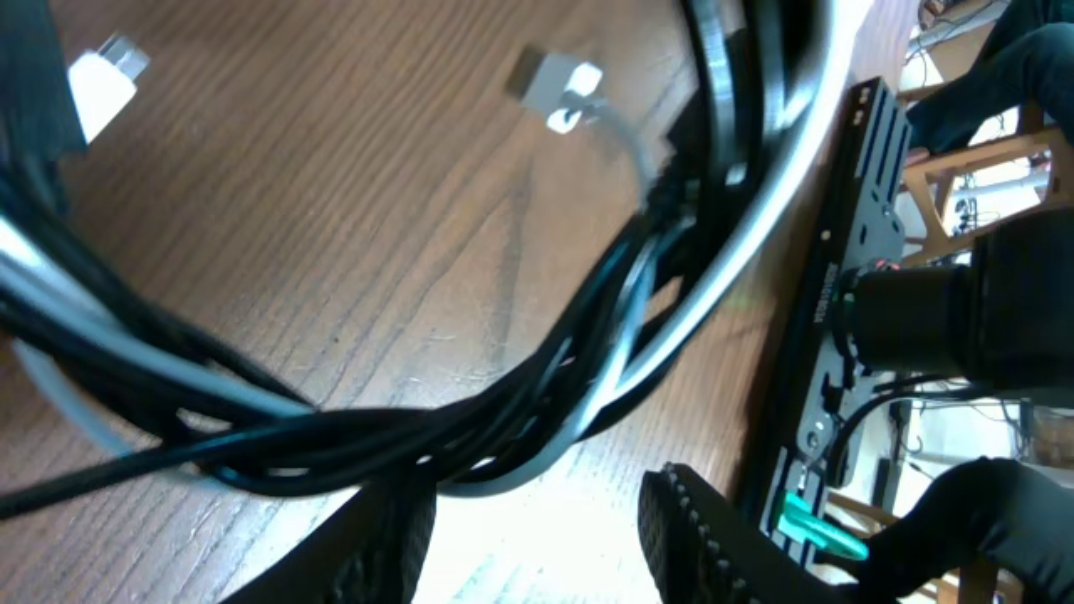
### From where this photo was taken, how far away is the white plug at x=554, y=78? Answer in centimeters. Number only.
25.4

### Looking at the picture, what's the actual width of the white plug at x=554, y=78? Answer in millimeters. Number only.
33

